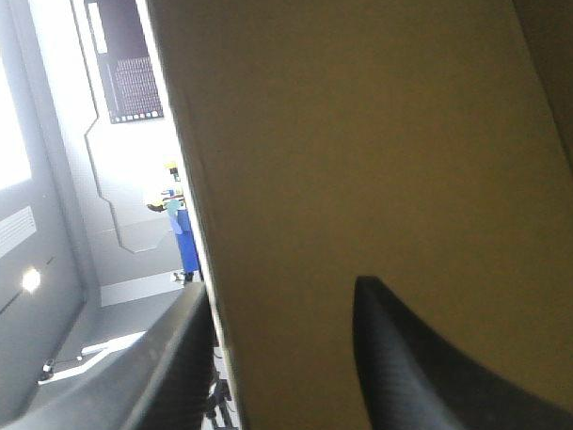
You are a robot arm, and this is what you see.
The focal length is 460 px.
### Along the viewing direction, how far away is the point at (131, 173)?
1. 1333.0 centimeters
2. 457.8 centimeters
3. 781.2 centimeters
2. 457.8 centimeters

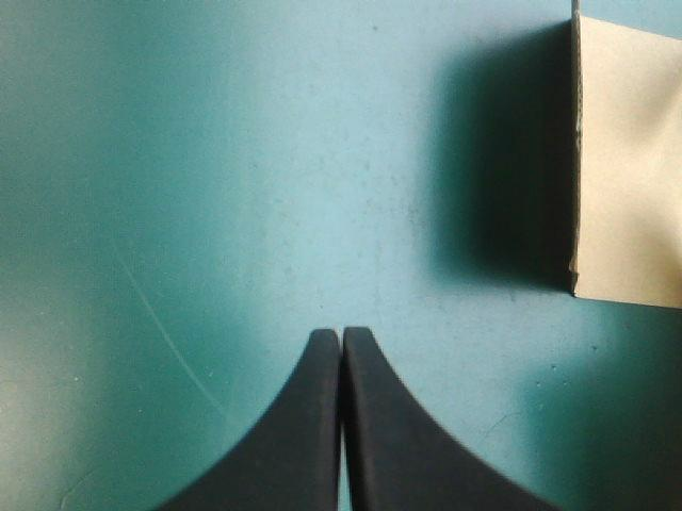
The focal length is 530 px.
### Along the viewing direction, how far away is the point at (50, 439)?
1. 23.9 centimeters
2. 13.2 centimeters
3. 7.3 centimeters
1. 23.9 centimeters

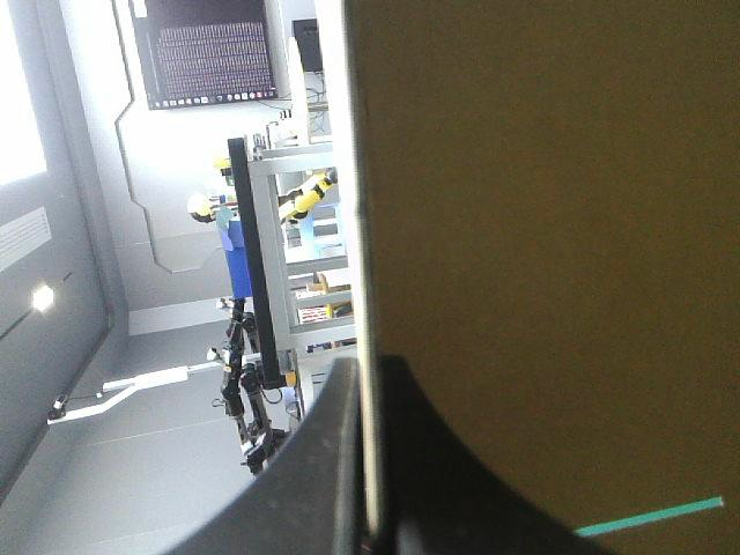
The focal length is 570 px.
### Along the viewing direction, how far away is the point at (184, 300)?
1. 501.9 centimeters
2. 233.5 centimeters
1. 501.9 centimeters

